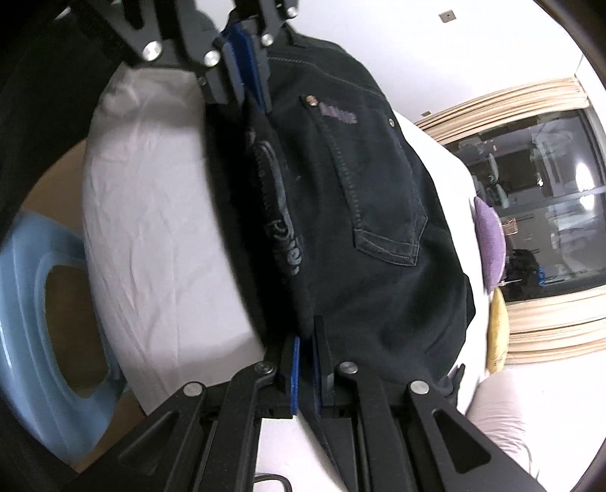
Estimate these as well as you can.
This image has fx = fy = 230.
(1) At which pixel can you see the pants, and how far away, in meters? If something is missing from the image, reply N/A.
Solution: x=363, y=212, 0.16 metres
